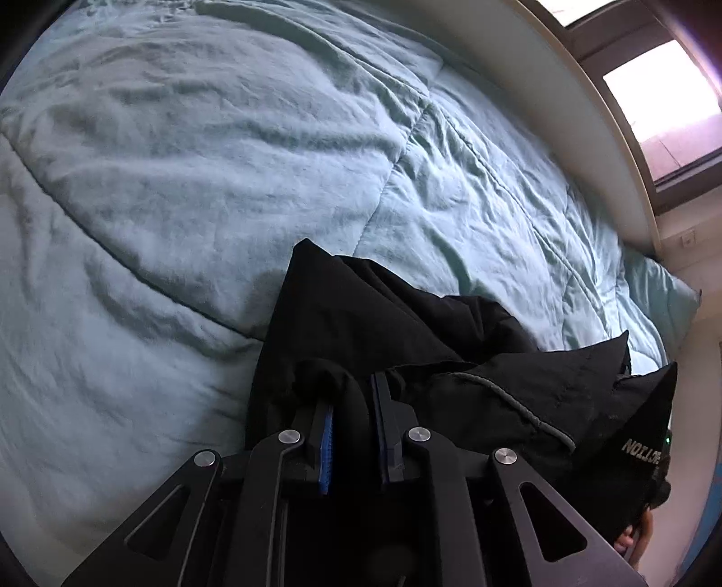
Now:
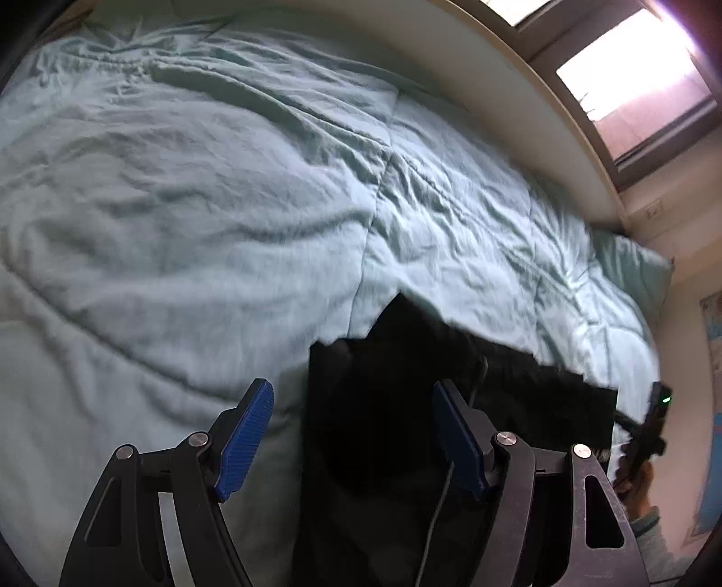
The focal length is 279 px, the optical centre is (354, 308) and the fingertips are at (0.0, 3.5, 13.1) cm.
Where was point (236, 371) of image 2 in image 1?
[198, 261]
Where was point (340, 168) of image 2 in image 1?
[371, 100]
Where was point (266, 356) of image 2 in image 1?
[240, 251]
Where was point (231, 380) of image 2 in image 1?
[188, 271]
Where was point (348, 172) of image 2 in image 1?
[379, 107]
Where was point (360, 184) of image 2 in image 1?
[392, 122]
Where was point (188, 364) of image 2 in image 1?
[145, 244]
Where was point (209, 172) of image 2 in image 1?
[230, 74]
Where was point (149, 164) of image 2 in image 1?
[173, 66]
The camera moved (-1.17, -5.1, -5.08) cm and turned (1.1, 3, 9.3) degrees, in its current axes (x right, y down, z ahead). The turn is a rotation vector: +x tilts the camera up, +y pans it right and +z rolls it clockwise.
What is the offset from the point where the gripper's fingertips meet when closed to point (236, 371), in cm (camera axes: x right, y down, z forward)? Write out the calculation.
Match in image 1: (198, 261)
Lens distortion: too large to triangulate
Depth by eye ≈ 18.1 cm
Right of the camera ≈ -8.3 cm
Down from the camera ≈ 4.4 cm
From the fingertips = (right, down, depth) - fingertips = (-8.3, 4.4, 18.1) - (0.0, 3.5, 13.1) = (-8.3, 0.9, 5.0) cm
Between the fingers? no
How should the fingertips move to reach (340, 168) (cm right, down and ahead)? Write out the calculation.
Match in image 1: (371, 100)
Lens distortion: too large to triangulate
Depth by eye ≈ 28.0 cm
Right of the camera ≈ -1.6 cm
Down from the camera ≈ -15.5 cm
From the fingertips = (right, down, depth) - fingertips = (-1.6, -15.5, 28.0) - (0.0, 3.5, 13.1) = (-1.6, -19.0, 14.9) cm
Between the fingers? no
